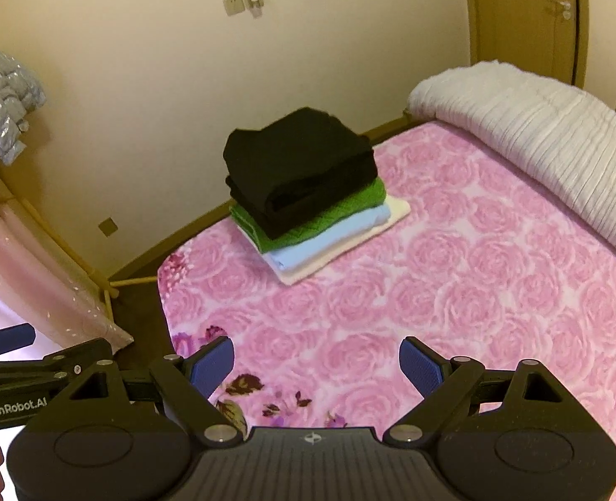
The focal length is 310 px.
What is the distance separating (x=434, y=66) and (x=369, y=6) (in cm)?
70.3

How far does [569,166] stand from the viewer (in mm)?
565

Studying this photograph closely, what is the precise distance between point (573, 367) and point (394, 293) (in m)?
0.387

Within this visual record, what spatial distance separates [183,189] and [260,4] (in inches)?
40.09

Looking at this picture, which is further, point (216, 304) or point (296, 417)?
point (216, 304)

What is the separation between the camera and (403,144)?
0.875 metres

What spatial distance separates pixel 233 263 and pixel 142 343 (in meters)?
0.955

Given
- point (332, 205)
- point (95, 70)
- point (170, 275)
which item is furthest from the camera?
point (95, 70)

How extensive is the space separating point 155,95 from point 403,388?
4.801ft

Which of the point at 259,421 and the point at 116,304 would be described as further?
the point at 116,304

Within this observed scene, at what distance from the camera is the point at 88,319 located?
1.047 m

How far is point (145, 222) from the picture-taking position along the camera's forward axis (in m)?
1.541

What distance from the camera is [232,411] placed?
47.9 cm

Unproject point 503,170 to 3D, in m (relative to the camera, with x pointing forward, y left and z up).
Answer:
(0.727, -0.536, 0.230)

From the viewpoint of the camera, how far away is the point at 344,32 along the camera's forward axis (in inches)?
55.51

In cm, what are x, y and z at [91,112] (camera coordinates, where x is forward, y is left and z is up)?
(107.1, 97.2, 63.8)

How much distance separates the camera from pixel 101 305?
1302mm

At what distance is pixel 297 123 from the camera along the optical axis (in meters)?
0.602

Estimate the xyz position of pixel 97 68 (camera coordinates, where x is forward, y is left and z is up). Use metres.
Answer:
(0.968, 0.909, 0.806)

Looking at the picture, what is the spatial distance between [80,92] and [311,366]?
4.712ft

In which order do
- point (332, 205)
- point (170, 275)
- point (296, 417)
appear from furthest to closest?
1. point (170, 275)
2. point (332, 205)
3. point (296, 417)

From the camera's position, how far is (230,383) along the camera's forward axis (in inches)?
20.21
